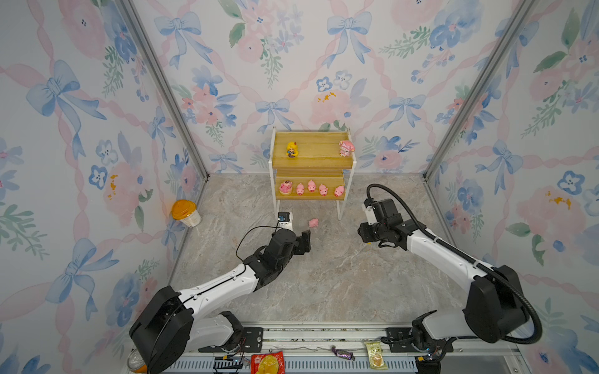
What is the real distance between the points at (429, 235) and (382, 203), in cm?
15.9
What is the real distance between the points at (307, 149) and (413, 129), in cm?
55.6
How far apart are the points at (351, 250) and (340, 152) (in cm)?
41.0
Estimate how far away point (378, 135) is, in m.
1.095
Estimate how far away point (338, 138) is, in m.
0.895
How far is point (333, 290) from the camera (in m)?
0.864
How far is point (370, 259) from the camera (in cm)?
94.3
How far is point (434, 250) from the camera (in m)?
0.541
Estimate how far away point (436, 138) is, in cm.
110.1
